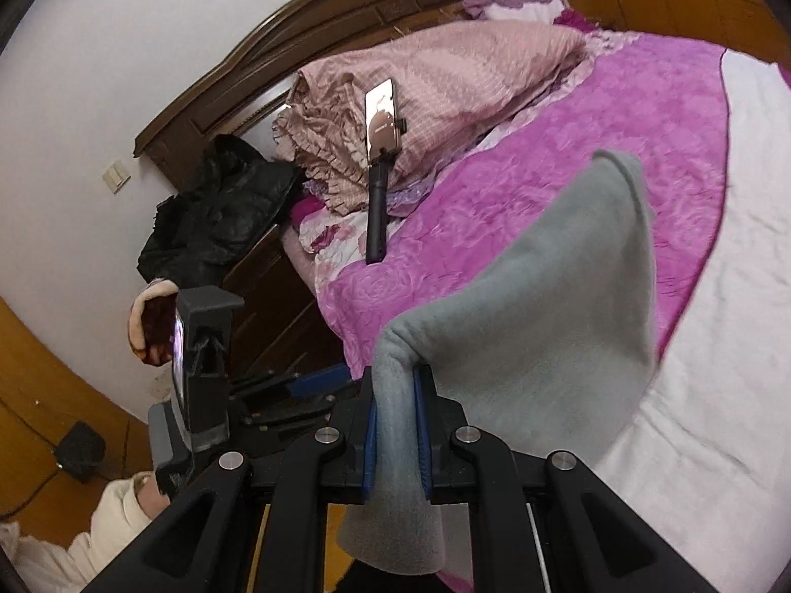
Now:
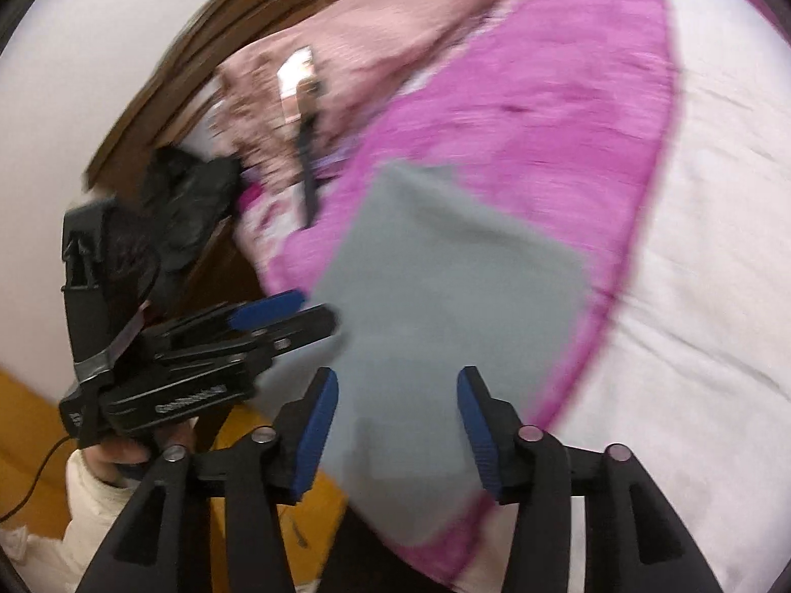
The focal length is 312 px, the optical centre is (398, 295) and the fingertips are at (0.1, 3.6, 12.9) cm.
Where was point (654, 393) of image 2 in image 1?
[658, 464]
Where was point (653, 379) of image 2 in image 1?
[658, 454]
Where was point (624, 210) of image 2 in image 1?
[663, 319]
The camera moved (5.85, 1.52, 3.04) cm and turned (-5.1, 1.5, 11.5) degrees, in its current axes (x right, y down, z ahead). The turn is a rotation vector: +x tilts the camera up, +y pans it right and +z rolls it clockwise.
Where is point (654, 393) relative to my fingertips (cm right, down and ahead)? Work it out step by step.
Same point in image 1: (658, 464)
Lens distortion: too large to triangulate
Depth by eye ≈ 10.9 cm
Right of the camera ≈ 12.7 cm
Down from the camera ≈ 4.8 cm
Offset = (right, down, depth) - fingertips = (12.7, 4.8, 10.9) - (0.1, 3.6, 12.9) = (12.6, 1.2, -2.0) cm
Between the fingers? no
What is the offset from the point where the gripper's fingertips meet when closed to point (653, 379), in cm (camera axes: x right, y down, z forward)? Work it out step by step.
Same point in image 1: (658, 454)
Lens distortion: too large to triangulate
Depth by eye ≈ 11.2 cm
Right of the camera ≈ 12.7 cm
Down from the camera ≈ 4.2 cm
Offset = (right, down, depth) - fingertips = (12.7, 4.2, 11.2) - (0.1, 3.6, 12.9) = (12.6, 0.6, -1.7) cm
Between the fingers? no
